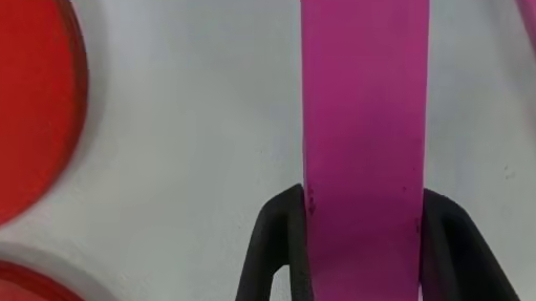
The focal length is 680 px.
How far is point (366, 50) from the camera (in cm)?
10.6
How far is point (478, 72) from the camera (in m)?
0.136
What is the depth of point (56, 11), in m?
0.125
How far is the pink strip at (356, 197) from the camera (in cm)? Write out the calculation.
Actual span ~ 2.0 cm
Edge pixels: (304, 197), (422, 197)
Span in the image = 422 - 304 = 118 px
Distance from the camera = focal length * actual span / span in the image = 680 * 2.0 / 118 = 11.5 cm
